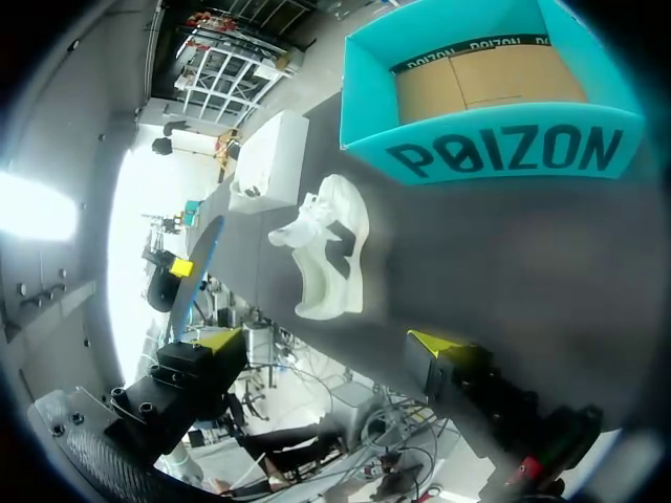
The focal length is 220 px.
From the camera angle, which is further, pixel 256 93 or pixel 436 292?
pixel 256 93

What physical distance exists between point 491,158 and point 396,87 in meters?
0.288

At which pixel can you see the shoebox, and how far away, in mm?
[493, 153], 183 mm

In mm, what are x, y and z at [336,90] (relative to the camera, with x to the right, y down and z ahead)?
(78, -1674, 1817)

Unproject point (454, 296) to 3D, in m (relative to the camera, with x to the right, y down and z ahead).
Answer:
(0.186, 0.062, 0.286)

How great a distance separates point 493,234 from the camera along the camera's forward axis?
244mm

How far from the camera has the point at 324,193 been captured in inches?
16.86

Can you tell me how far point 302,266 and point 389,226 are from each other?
0.175 metres

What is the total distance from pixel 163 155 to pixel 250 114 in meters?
2.121

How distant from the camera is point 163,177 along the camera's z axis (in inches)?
137.11

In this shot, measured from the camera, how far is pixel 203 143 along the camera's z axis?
401.4 cm

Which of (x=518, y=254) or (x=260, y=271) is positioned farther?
(x=260, y=271)

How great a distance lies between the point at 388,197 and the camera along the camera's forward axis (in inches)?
15.26

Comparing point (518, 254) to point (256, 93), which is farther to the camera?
point (256, 93)

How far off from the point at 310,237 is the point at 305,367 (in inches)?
69.45

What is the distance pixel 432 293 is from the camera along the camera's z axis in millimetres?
313

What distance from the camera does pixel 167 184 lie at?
11.731 ft

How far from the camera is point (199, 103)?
11.804 feet
